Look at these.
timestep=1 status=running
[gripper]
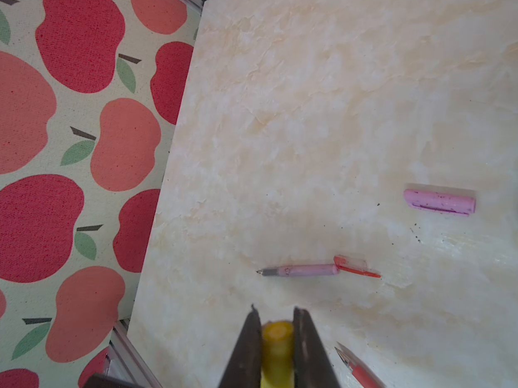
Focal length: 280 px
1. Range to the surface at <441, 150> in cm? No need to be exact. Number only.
26
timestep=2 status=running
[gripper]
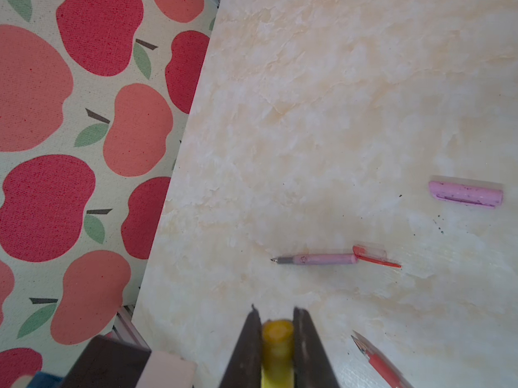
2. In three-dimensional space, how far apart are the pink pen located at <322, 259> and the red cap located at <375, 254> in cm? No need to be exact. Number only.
6
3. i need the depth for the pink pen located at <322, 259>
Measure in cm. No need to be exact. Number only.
34
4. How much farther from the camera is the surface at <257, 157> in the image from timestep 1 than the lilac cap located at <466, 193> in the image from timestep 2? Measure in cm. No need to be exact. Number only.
19
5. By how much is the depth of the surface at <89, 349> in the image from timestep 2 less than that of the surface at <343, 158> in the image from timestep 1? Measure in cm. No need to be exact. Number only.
21
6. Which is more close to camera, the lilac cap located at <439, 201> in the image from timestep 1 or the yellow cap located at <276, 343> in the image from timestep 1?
yellow cap
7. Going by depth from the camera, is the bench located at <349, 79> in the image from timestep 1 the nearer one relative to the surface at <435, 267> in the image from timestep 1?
No.
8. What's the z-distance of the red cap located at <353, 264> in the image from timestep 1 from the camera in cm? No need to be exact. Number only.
31
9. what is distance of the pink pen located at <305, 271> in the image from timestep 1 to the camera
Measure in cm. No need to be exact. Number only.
34
